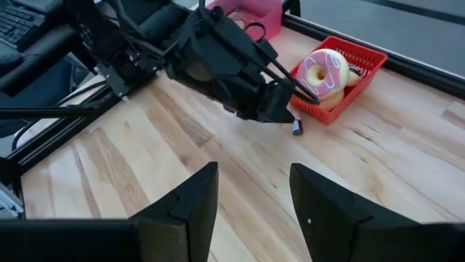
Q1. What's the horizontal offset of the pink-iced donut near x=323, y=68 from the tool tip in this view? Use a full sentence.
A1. To line the gripper up with the pink-iced donut near x=323, y=68, it needs to move 13.7 centimetres right.

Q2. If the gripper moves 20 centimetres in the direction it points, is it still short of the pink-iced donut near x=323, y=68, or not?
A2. Yep.

